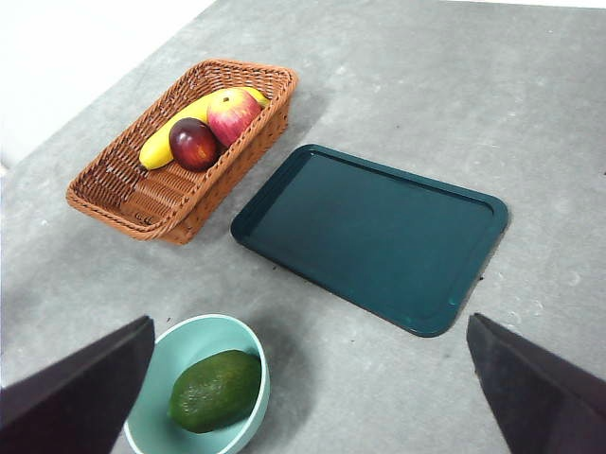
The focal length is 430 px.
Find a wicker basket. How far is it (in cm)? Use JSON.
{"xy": [120, 198], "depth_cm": 57.1}
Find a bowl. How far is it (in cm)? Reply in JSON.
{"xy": [203, 336], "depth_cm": 37.8}
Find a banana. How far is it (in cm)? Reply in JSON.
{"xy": [154, 155], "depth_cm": 56.2}
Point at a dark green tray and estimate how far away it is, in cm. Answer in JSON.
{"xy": [399, 241], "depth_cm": 42.6}
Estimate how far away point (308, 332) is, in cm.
39.8
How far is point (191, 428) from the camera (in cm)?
33.6
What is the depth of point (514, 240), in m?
0.399
